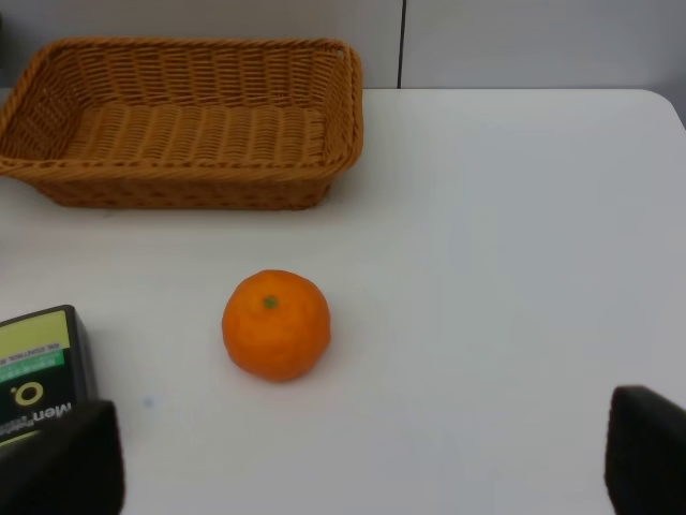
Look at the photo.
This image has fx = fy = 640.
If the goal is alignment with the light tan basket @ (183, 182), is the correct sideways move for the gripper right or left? left
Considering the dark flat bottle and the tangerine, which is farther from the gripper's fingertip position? the dark flat bottle
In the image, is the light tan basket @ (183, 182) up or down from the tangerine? up
